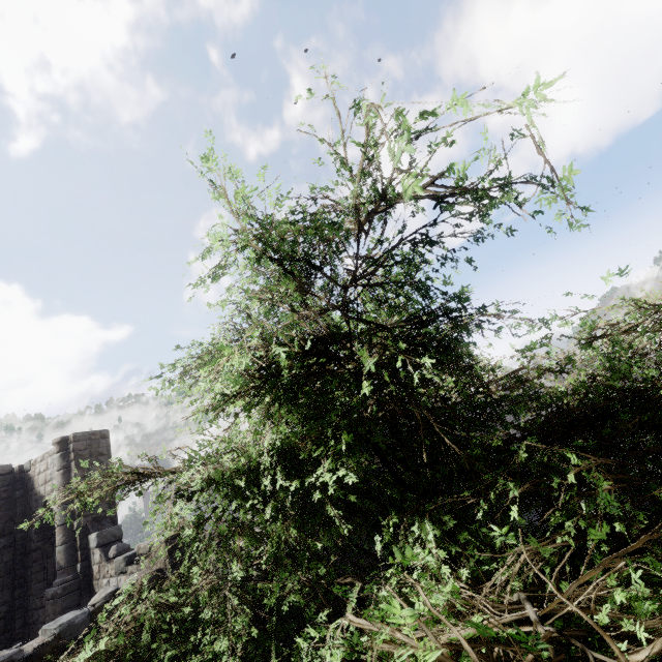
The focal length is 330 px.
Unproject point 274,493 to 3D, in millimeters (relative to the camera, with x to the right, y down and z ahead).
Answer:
(-668, 1929, 3920)

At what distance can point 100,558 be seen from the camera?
1095 cm

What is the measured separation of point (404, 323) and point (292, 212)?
4.98ft

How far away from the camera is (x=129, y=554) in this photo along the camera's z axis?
10.4 m

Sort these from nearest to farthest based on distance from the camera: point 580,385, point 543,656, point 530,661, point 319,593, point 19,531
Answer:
point 543,656
point 530,661
point 580,385
point 319,593
point 19,531

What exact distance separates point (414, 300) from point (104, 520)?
14.7 metres

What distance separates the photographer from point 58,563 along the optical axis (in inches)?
437

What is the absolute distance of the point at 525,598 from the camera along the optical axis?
2387 millimetres

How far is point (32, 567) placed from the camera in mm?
12930

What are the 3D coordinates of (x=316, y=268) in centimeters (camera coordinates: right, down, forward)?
(-11, -48, 252)

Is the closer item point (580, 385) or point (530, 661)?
point (530, 661)

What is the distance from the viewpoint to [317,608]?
514 cm

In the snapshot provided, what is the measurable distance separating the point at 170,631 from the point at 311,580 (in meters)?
2.15

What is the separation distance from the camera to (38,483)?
13680 mm

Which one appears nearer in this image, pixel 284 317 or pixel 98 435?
pixel 284 317

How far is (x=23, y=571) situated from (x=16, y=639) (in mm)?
2167

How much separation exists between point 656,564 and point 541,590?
63.7 inches

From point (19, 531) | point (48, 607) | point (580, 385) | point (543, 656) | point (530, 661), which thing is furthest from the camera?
point (19, 531)

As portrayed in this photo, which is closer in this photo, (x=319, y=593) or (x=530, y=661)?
(x=530, y=661)

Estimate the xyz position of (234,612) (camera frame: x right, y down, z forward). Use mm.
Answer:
(-1436, 4185, 4914)

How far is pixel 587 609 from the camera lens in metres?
2.19

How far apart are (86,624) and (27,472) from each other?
33.6 ft

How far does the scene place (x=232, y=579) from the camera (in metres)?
5.61
